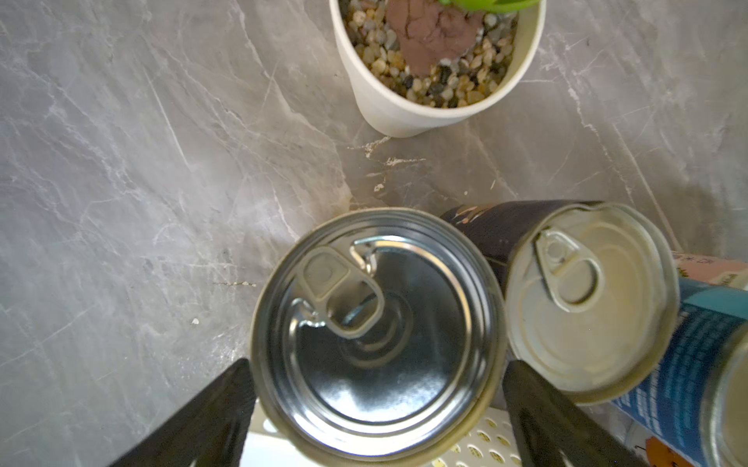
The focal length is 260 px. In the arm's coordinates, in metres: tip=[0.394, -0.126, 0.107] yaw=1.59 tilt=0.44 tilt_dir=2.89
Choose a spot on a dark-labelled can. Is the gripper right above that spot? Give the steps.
Dark-labelled can: at (378, 352)
Spot straight below the gripper: (376, 373)
Error right in the image ≈ 0.000 m
Error up in the image ≈ 0.009 m
Image right, in the arm's axes = (cos(yaw), sin(yaw)) = (cos(1.59), sin(1.59)) = (-0.019, 1.000)
Image up, in the arm's axes = (-sin(yaw), cos(yaw)) = (-1.000, -0.019)
Move = error right * image right + error up * image up = 0.000 * (-0.019, 1.000) + 0.009 * (-1.000, -0.019) = (-0.009, 0.000) m
Target = tip + move = (0.394, -0.126) + (-0.009, 0.000) = (0.385, -0.126) m
Distance to move = sqrt((-0.009)^2 + 0.000^2) = 0.009 m
Lined up (within 0.02 m)? 0.009 < 0.02, so yes
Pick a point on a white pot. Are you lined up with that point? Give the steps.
White pot: at (398, 117)
Spot straight below the gripper: (376, 373)
Error right in the image ≈ 0.014 m
Error up in the image ≈ 0.097 m
Image right, in the arm's axes = (cos(yaw), sin(yaw)) = (cos(1.59), sin(1.59)) = (-0.019, 1.000)
Image up, in the arm's axes = (-sin(yaw), cos(yaw)) = (-1.000, -0.019)
Move = error right * image right + error up * image up = 0.014 * (-0.019, 1.000) + 0.097 * (-1.000, -0.019) = (-0.097, 0.012) m
Target = tip + move = (0.394, -0.126) + (-0.097, 0.012) = (0.297, -0.114) m
Distance to move = sqrt((-0.097)^2 + 0.012^2) = 0.098 m
Lined up (within 0.02 m)? 0.098 >= 0.02, so no
